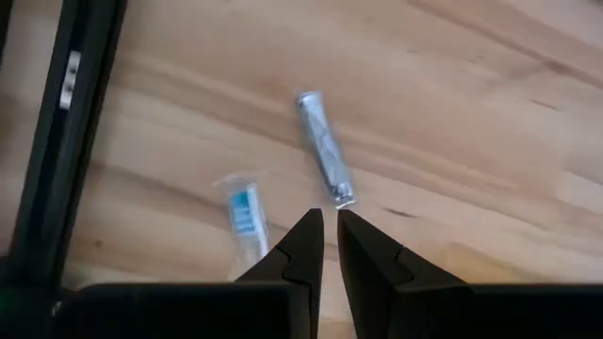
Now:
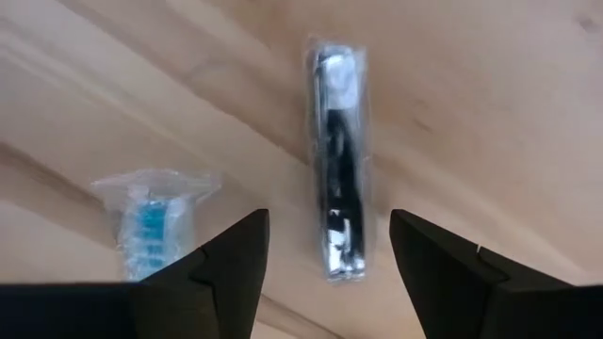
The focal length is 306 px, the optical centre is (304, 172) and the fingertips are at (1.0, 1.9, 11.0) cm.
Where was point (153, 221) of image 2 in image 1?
[243, 202]
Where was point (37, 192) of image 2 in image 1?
[174, 202]
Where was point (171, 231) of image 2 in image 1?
[252, 205]
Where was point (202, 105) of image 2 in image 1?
[243, 134]
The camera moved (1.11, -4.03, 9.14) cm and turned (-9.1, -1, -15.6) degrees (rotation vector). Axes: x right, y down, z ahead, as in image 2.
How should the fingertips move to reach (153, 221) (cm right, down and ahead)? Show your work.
Same point in image 1: (243, 202)
Lens distortion: small
Corrected for the turn = (243, 202) rotated by (9.1, 1, 15.6) degrees = (249, 137)
Disparity in x = 249 - 153 = 96 px
Pixels from centre = 249 - 304 = -55 px
Depth = (focal length * move right - pixels from centre * move ahead) / disparity = (306 * 1.11 - (-55) * 9.14) / 96 = (339.66 - (-502.7)) / 96 = 842.36 / 96 = 8.8 cm
Right of the camera = (x - centre x) * depth / focal length = (153 - 304) * 8.8 / 306 = -4.3 cm
Down from the camera = (y - centre y) * depth / focal length = (221 - 172) * 8.8 / 306 = 1.4 cm
Offset = (right, down, depth) - fingertips = (-4.3, 1.4, 8.8) - (1.0, 1.9, 11.0) = (-5.3, -0.5, -2.2) cm
If I closed now, would that point be between the fingertips? no
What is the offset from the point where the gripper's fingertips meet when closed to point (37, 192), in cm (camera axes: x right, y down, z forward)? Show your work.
Same point in image 1: (174, 202)
Lens distortion: small
Corrected for the turn = (174, 202) rotated by (9.1, 1, 15.6) degrees = (183, 119)
Disparity in x = 183 - 37 = 146 px
Pixels from centre = 183 - 304 = -121 px
Depth = (focal length * move right - pixels from centre * move ahead) / disparity = (306 * 1.11 - (-121) * 9.14) / 146 = (339.66 - (-1105.94)) / 146 = 1445.6 / 146 = 9.9 cm
Right of the camera = (x - centre x) * depth / focal length = (37 - 304) * 9.9 / 306 = -8.6 cm
Down from the camera = (y - centre y) * depth / focal length = (192 - 172) * 9.9 / 306 = 0.6 cm
Offset = (right, down, depth) - fingertips = (-8.6, 0.6, 9.9) - (1.0, 1.9, 11.0) = (-9.6, -1.3, -1.1) cm
If I closed now, would that point be between the fingertips? no
